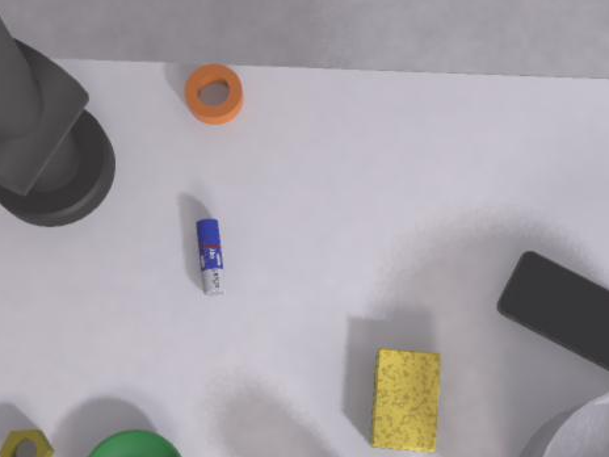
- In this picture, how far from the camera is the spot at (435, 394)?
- 83.9 cm
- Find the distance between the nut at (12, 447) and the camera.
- 84.5 cm
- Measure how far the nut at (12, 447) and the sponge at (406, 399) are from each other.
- 35.4 cm
